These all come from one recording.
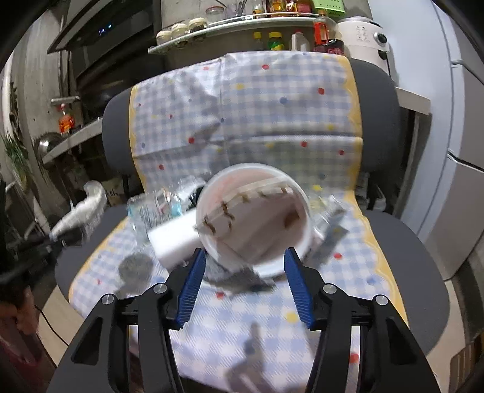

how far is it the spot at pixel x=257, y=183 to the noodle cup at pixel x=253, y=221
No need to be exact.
Around 75 mm.
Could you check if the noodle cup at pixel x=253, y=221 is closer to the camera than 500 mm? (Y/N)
Y.
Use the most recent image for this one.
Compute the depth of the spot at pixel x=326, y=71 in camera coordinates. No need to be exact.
Around 291 mm.
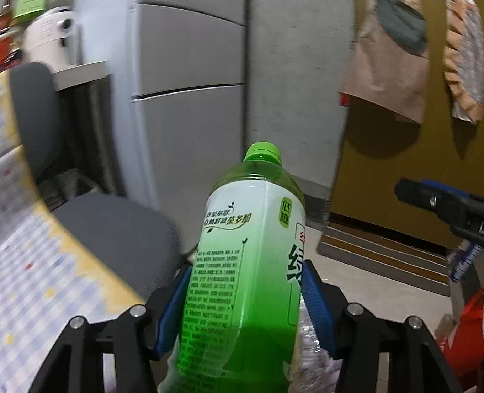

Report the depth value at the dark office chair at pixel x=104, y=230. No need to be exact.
Around 259 mm.
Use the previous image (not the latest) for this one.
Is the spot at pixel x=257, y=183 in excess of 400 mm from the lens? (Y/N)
N.
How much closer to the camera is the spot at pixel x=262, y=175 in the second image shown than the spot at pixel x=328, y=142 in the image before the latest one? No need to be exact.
217 mm.
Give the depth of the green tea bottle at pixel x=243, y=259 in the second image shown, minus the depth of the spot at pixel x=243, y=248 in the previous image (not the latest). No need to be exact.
-173 mm.
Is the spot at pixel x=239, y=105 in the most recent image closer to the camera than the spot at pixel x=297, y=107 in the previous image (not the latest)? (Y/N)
N.
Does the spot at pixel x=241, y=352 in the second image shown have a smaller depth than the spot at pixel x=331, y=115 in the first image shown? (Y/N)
Y.
